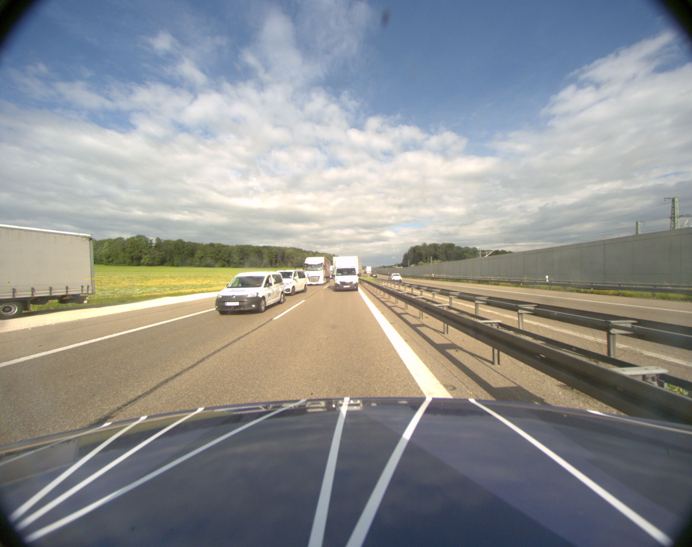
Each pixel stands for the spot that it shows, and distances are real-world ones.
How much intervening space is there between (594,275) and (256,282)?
32026mm

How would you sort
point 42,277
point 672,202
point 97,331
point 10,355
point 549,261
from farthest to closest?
point 672,202 → point 549,261 → point 42,277 → point 97,331 → point 10,355

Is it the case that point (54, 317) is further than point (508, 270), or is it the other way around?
point (508, 270)

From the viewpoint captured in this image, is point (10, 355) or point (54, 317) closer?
point (10, 355)

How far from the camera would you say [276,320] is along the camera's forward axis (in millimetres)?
8972

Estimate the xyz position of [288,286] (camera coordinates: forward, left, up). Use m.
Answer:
(17.54, 4.22, -0.73)

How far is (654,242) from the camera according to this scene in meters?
19.8

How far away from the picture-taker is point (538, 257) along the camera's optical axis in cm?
3129

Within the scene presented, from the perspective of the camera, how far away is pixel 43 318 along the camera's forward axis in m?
11.3

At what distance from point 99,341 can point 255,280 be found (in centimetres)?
727

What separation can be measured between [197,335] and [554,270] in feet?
120

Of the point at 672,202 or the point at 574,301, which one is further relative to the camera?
the point at 672,202

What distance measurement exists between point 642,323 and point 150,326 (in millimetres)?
16638

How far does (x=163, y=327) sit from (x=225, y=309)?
1.99 m

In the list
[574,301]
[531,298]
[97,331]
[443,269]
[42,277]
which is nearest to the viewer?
[97,331]

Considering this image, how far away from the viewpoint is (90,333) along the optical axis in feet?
25.4

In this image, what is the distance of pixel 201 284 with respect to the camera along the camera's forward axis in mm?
54925

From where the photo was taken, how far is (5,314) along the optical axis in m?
10.4

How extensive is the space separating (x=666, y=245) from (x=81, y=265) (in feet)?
129

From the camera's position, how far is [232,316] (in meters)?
10.2

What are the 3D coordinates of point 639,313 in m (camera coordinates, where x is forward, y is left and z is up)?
(9.76, -11.73, -1.50)

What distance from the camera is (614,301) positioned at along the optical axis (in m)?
13.9

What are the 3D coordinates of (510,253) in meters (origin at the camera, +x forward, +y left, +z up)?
(36.49, -24.45, 3.42)
